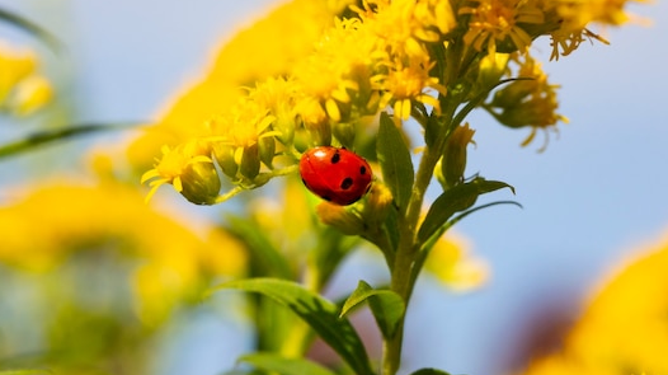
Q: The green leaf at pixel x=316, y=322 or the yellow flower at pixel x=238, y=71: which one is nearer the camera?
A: The green leaf.
